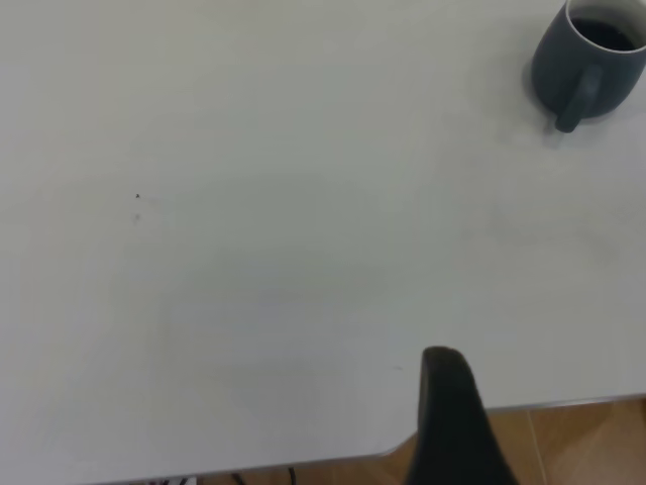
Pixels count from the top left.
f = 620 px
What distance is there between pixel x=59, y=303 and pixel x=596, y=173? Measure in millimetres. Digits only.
471
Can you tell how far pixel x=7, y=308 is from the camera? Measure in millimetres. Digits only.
490
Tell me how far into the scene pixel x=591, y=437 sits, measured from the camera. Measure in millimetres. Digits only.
1423
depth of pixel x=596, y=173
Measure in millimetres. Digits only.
560
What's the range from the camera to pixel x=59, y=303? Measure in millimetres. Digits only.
493
